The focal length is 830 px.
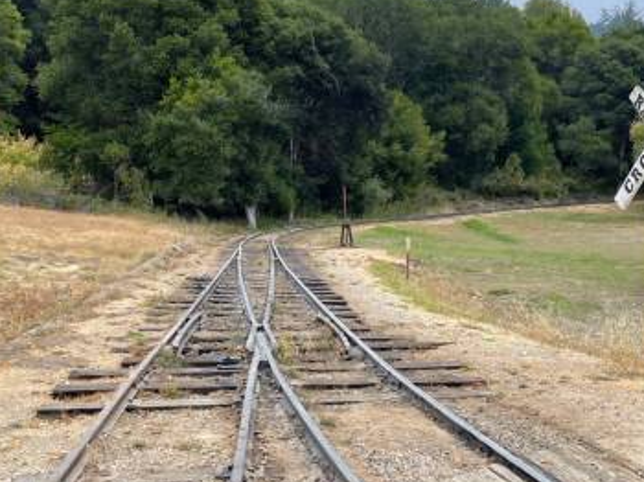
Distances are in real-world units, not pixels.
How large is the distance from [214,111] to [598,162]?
4892cm

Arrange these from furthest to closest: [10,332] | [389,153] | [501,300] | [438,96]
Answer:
[438,96], [389,153], [501,300], [10,332]

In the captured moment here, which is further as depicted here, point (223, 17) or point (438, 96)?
point (438, 96)

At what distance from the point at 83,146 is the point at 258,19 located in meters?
12.8

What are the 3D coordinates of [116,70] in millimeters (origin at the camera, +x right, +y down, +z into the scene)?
(-10640, -8825, 42393)

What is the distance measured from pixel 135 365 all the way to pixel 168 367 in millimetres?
421

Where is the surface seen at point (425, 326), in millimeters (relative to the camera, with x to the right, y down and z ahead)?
(1642, 1355, 13345)

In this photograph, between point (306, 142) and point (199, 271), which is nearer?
point (199, 271)

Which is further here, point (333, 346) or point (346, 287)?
point (346, 287)

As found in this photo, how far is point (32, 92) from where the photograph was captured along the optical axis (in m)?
64.5

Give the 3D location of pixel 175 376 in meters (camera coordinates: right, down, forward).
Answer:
(-1.65, 1.52, 9.30)

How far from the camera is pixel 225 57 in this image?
42.7m

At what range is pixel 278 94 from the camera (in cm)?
4618

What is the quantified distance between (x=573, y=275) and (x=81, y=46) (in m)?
28.2

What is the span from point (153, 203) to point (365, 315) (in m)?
29.9

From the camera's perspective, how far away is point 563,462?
6.40 metres

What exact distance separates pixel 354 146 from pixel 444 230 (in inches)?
358

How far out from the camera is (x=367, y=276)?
20.7m

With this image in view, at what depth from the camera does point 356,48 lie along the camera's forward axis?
49.5 meters

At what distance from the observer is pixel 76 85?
43713mm

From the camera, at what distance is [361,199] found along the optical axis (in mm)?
53812

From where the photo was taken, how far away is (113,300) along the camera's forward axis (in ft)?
52.4

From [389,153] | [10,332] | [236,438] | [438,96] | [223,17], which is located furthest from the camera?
[438,96]
